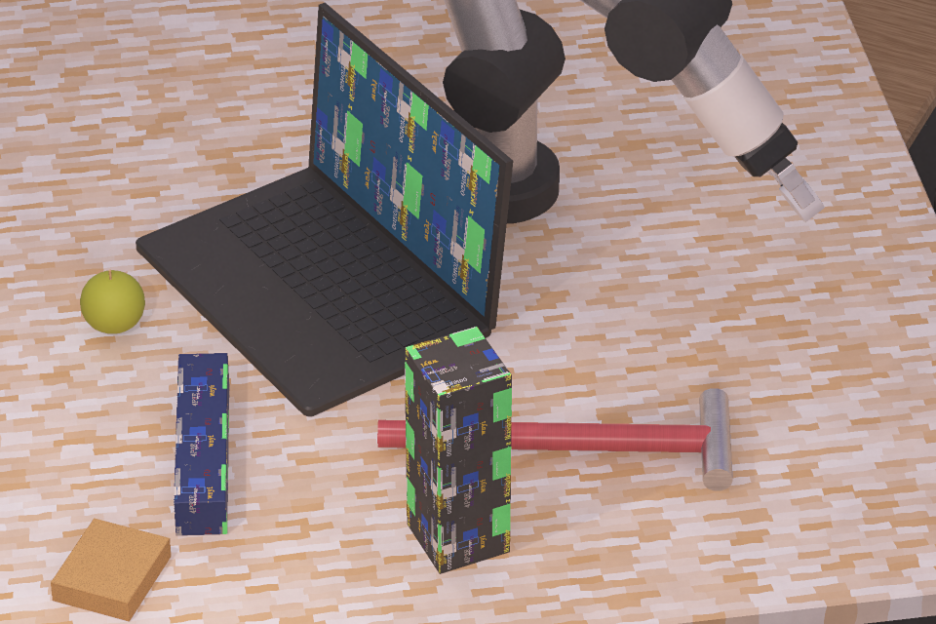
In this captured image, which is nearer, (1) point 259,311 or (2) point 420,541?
(2) point 420,541

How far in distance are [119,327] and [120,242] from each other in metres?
0.157

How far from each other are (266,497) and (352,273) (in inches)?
12.23

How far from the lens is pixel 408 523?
304.3 centimetres

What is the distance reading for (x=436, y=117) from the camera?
3203 mm

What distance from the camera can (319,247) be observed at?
333.3 centimetres

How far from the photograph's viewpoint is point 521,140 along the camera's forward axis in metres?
3.345

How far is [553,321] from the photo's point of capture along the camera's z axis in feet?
10.712

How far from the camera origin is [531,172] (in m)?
3.383

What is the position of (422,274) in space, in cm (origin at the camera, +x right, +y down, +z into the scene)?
(-4.3, -3.6, 330.0)

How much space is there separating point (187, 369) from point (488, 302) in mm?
292

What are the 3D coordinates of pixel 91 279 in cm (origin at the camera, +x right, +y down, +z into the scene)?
(-35.3, -3.1, 323.4)

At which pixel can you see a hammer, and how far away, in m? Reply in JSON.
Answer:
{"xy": [623, 438], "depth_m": 3.105}

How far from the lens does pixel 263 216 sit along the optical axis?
3.369m

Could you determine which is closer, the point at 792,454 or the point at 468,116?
the point at 792,454

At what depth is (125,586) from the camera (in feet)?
9.688

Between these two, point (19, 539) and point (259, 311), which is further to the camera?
point (259, 311)

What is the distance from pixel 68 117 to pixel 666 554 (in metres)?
0.867
